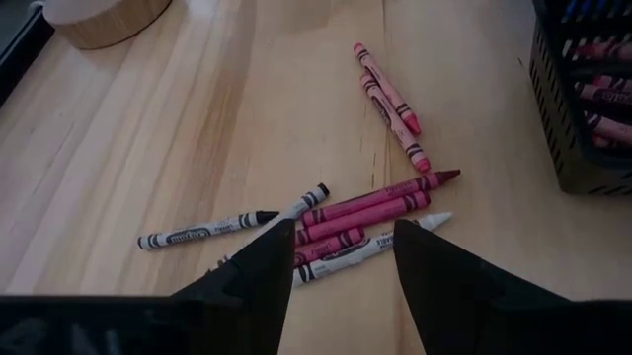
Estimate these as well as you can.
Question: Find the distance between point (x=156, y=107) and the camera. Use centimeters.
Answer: 26.9 centimeters from the camera.

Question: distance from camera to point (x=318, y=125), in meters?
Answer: Roughly 0.220 meters.

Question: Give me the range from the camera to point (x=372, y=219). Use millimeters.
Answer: 173 millimeters or so.

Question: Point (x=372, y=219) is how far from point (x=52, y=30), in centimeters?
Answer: 45.5 centimeters

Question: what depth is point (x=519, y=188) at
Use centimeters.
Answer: Roughly 16.8 centimeters from the viewpoint.

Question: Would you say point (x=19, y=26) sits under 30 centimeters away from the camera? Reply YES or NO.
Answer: NO

